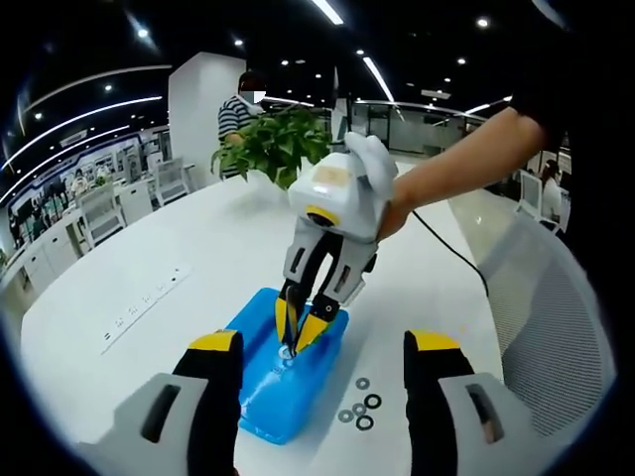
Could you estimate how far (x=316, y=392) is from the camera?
0.19 metres

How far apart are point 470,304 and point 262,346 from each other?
33.4 cm

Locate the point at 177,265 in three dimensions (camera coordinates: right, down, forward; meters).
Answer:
(-0.330, 0.060, 0.393)

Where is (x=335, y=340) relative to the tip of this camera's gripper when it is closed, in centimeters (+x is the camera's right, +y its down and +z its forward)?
(1.1, 5.0, 9.1)

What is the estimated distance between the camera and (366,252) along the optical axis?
18.6 cm

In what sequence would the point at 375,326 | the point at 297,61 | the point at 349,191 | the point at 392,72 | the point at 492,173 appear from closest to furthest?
1. the point at 349,191
2. the point at 492,173
3. the point at 375,326
4. the point at 297,61
5. the point at 392,72

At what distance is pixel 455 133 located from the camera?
4.27m

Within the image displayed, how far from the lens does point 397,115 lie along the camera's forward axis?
4.73 m

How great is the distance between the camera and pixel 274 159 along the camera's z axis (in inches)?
22.51

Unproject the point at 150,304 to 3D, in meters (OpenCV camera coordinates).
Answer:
(-0.321, 0.123, 0.279)

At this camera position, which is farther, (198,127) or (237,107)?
(198,127)

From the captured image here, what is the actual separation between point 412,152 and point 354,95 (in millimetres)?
2186

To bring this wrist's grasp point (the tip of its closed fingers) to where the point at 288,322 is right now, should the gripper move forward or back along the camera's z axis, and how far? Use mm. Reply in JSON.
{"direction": "forward", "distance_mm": 76}

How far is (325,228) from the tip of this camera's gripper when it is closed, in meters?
0.11

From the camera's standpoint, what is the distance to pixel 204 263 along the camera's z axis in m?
0.40

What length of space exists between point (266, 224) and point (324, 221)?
43.7cm

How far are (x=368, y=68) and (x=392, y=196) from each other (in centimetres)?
500.2

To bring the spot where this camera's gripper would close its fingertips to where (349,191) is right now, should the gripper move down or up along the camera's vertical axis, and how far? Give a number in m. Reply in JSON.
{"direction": "up", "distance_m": 0.090}

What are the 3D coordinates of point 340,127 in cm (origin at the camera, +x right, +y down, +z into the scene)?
(17.6, -104.9, 177.4)

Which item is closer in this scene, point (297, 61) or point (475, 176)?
point (475, 176)

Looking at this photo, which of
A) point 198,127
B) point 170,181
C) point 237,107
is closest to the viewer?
point 237,107

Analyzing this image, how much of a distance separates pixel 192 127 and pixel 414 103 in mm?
5181

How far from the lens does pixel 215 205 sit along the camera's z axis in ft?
2.40

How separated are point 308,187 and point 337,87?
2.01 meters

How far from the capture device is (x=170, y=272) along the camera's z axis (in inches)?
14.53

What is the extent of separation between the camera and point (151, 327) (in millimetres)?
237

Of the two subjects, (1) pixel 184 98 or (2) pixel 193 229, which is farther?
(1) pixel 184 98
